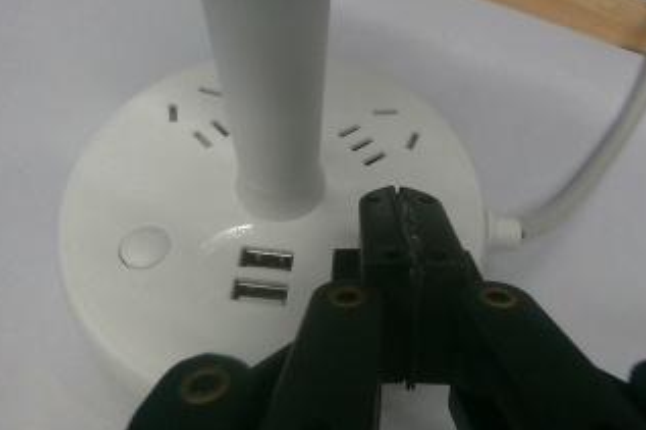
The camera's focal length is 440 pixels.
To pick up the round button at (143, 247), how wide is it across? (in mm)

12 millimeters

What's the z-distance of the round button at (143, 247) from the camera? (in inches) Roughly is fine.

4 inches

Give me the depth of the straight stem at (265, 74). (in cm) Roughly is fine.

8 centimeters

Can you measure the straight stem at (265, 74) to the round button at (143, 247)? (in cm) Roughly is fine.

6 centimeters

